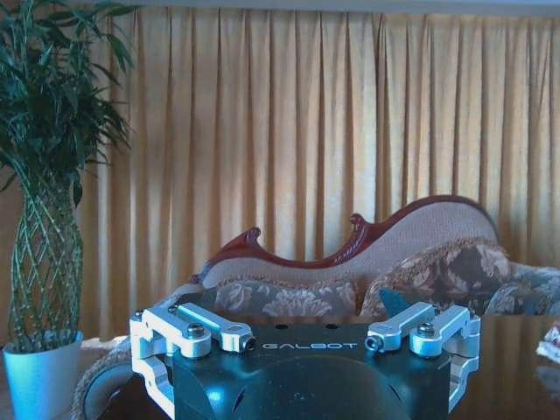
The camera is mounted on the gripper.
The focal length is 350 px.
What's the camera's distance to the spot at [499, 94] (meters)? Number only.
2.46

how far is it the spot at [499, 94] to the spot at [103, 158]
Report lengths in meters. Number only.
2.82

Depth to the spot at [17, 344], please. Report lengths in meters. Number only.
1.65

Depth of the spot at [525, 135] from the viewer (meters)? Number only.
2.48

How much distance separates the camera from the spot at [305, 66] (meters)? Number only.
2.38

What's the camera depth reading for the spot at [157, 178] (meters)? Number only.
2.37

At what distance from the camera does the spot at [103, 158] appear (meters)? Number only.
2.32

